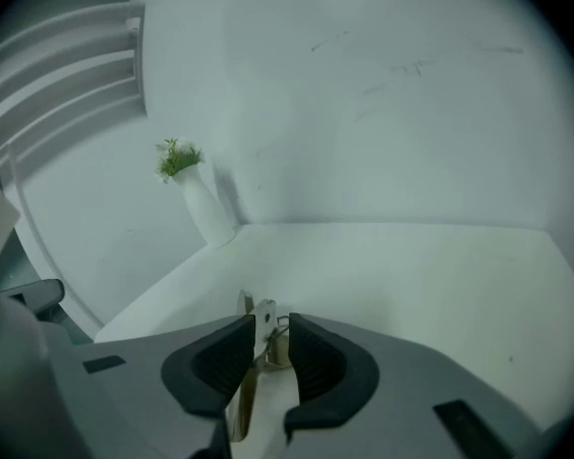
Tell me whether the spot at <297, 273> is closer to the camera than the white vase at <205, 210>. yes
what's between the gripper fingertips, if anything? A shiny metal object, with a long flat strip and a bent part, is between or just behind the black fingertips, though I can't tell if it's actually gripped.
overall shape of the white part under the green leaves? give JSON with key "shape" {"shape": "tall and slender"}
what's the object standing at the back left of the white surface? It's a white vase with small white flowers and green leaves.
